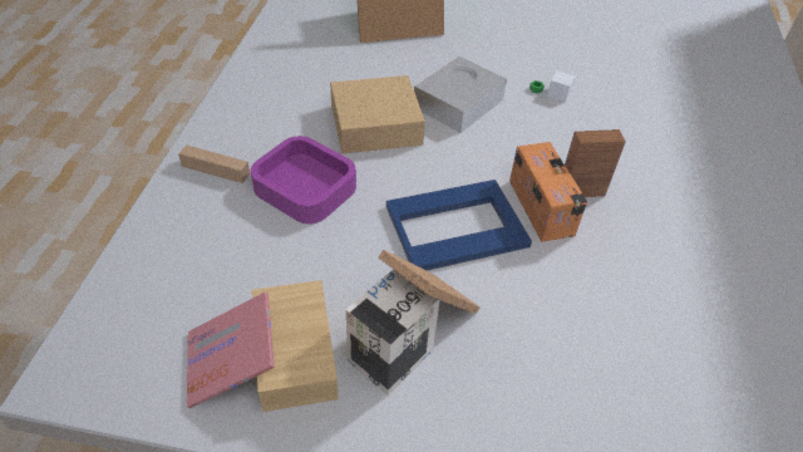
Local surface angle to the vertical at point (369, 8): 18 degrees
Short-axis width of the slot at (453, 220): 4.5 centimetres
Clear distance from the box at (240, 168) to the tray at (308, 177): 1.2 centimetres
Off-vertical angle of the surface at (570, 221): 0 degrees
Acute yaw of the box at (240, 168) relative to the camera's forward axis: 73 degrees
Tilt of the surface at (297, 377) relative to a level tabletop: 0 degrees
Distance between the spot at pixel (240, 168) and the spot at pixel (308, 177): 7.3 centimetres
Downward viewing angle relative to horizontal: 47 degrees
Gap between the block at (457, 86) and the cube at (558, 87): 5.9 centimetres
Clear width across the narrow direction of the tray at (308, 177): 7.1 centimetres
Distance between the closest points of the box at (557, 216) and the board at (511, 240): 1.3 centimetres
